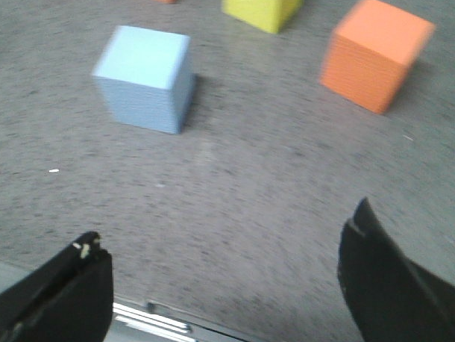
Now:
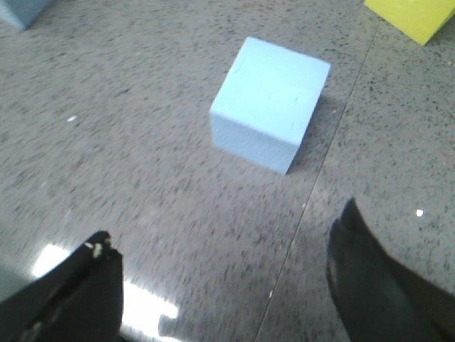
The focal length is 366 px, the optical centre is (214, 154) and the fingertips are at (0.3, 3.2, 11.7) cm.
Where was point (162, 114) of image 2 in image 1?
[68, 104]
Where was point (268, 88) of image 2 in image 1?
[142, 56]
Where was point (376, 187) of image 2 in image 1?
[250, 133]
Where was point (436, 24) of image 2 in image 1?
[275, 13]
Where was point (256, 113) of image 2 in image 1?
[134, 72]
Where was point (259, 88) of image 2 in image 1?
[134, 56]
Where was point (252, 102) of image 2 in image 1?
[130, 66]
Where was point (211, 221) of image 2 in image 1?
[117, 177]
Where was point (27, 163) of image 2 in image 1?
out of view
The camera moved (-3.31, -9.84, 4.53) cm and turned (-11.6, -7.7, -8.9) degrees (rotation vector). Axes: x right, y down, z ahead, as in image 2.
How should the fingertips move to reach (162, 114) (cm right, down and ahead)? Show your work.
Same point in image 1: (68, 104)
Lens distortion: small
Without the rotation = (68, 104) rotated by (11.6, 7.7, 8.9) degrees = (131, 10)
Parallax in y = 10 - 114 = -104 px
Pixels from centre = 10 - 154 = -144 px
Depth = (focal length · move down - pixels from centre · move ahead) / parallax = (366 · (-9.84) - (-144) · 4.53) / (-104) = (-3601.44 - (-652.32)) / (-104) = -2949.12 / (-104) = 28.4 cm
Right of the camera = (x - centre x) · depth / focal length = (162 - 214) · 28.4 / 366 = -4.0 cm
Down from the camera = (y - centre y) · depth / focal length = (114 - 154) · 28.4 / 366 = -3.1 cm
Offset = (right, down, depth) - fingertips = (-4.0, -3.1, 28.4) - (0.3, 3.2, 11.7) = (-4.3, -6.3, 16.7) cm
Between the fingers? no
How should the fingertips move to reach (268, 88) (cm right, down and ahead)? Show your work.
Same point in image 1: (142, 56)
Lens distortion: small
Without the rotation = (142, 56) rotated by (11.6, 7.7, 8.9) degrees = (211, -34)
Parallax in y = -34 - 88 = -122 px
Pixels from centre = -34 - 154 = -188 px
Depth = (focal length · move down - pixels from centre · move ahead) / parallax = (366 · (-9.84) - (-188) · 4.53) / (-122) = (-3601.44 - (-851.64)) / (-122) = -2749.8 / (-122) = 22.5 cm
Right of the camera = (x - centre x) · depth / focal length = (268 - 214) · 22.5 / 366 = 3.3 cm
Down from the camera = (y - centre y) · depth / focal length = (88 - 154) · 22.5 / 366 = -4.1 cm
Offset = (right, down, depth) - fingertips = (3.3, -4.1, 22.5) - (0.3, 3.2, 11.7) = (3.0, -7.3, 10.8) cm
Between the fingers? no
